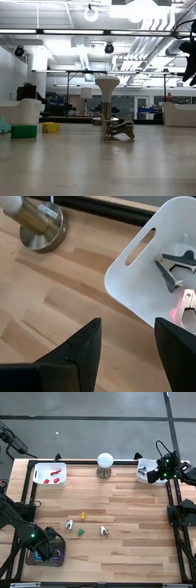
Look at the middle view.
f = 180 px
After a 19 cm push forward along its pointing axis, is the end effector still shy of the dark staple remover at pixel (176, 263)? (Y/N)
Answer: N
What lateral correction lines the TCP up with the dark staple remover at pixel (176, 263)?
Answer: right by 7.2 cm
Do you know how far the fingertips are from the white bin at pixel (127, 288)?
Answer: 14.2 cm
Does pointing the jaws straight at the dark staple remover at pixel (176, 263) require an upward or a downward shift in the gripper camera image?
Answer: up
